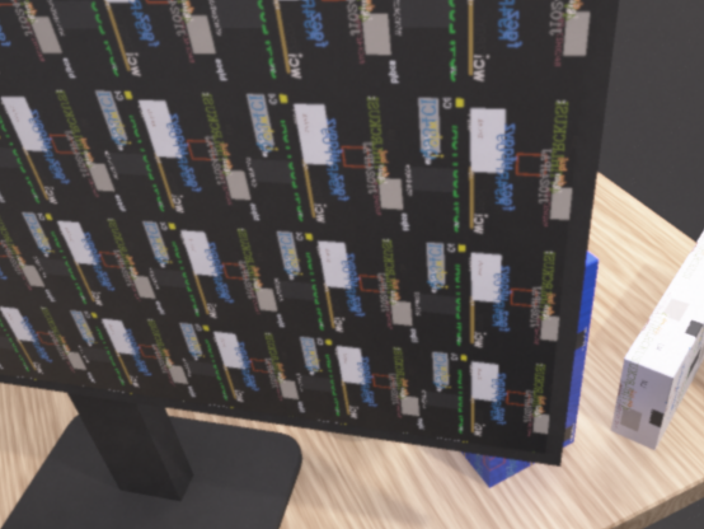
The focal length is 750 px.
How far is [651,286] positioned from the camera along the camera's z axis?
2.386 ft

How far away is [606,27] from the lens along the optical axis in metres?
0.257

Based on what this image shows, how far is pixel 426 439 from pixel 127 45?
268 mm

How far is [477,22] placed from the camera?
0.876 feet

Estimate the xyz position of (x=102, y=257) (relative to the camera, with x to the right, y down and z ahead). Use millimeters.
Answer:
(-135, -4, 402)

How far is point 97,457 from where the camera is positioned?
2.064 feet

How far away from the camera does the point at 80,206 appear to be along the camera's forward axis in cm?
38.0

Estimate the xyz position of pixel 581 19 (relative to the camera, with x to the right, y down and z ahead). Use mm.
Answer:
(78, -83, 257)

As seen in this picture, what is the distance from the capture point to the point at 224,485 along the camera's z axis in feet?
1.951

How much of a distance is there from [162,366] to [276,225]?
15.2cm

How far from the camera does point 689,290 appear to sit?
0.596 m

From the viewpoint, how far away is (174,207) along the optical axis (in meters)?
0.364

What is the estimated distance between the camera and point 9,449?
2.159 feet

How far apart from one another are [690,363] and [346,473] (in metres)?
0.284

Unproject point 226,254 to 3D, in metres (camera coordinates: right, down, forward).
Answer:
(-0.063, -0.005, 0.376)
